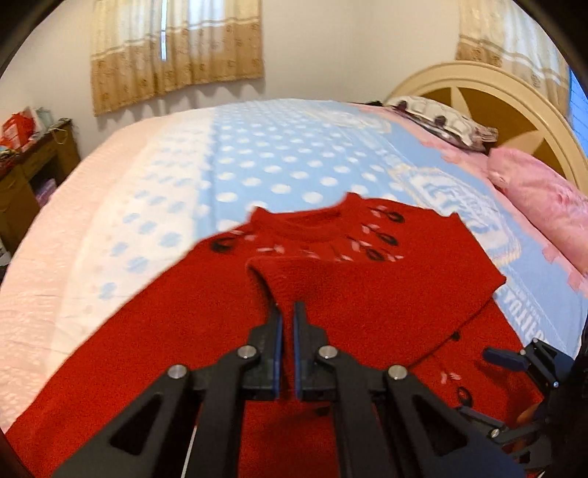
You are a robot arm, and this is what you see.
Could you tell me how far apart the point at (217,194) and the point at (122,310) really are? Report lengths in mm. The point at (122,310) lies at a distance from the point at (217,194) of about 234 mm.
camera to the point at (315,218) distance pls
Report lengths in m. Relative to the camera, the point at (315,218) sits at a depth of 0.303 m.
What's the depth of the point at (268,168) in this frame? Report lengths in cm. The camera sees the point at (268,168) at a depth of 41.5 cm.
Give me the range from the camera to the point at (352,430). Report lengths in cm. The point at (352,430) has a depth from the camera of 4.3 cm.
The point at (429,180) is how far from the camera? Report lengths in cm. The point at (429,180) lies at roughly 42.7 cm from the camera.
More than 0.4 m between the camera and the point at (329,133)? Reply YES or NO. YES.
